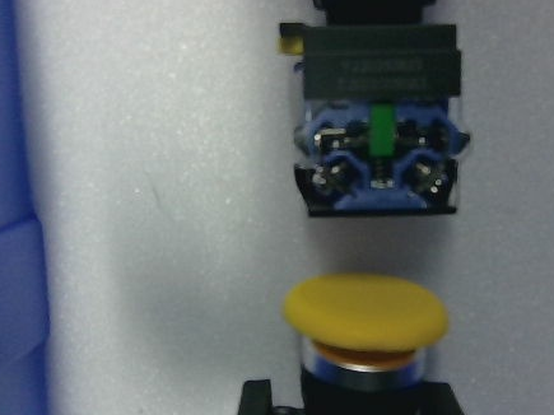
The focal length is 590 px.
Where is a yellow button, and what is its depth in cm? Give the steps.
Pixel: (366, 312)
Endpoints: (284, 312), (446, 312)
Apparent size = 446 − 284 = 162 px
Real size ≈ 3.7 cm
Depth = focal length × real size / apparent size = 590 × 3.7 / 162 = 13.5 cm
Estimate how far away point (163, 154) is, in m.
0.153
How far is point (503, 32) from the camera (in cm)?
14.9
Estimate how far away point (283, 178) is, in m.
0.155
